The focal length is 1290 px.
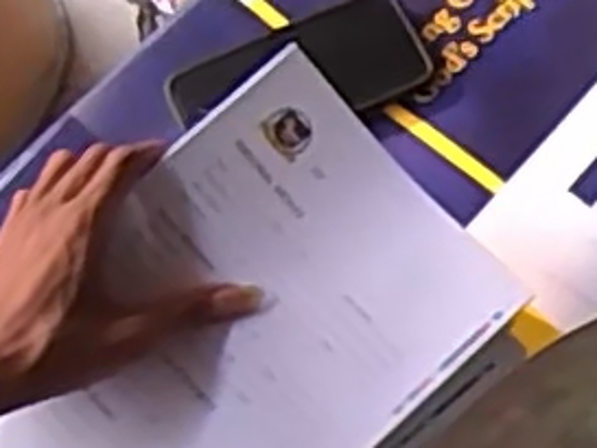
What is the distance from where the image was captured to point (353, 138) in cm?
67.6

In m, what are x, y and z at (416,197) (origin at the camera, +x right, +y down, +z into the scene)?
(0.061, -0.014, 0.667)

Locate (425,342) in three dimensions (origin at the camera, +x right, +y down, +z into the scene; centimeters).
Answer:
(6.3, 5.9, 64.0)

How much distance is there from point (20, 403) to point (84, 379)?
0.101ft

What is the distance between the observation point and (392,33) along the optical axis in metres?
0.915

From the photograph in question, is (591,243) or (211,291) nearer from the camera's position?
(211,291)

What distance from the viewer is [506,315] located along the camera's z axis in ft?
2.102

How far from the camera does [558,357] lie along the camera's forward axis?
607mm

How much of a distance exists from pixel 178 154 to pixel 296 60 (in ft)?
0.257

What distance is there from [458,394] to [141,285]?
0.570 ft

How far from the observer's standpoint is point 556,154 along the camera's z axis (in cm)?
87.5

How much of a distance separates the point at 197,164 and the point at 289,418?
0.452ft

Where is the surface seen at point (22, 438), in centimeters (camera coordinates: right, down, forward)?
(-13.0, 10.1, 62.0)

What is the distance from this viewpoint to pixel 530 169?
0.870 m

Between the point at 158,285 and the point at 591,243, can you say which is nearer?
the point at 158,285

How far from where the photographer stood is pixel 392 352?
0.643m

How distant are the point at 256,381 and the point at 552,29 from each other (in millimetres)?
404

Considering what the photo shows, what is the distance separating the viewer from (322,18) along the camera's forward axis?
0.926 m

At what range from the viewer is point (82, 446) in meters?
0.624

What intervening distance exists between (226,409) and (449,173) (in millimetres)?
300
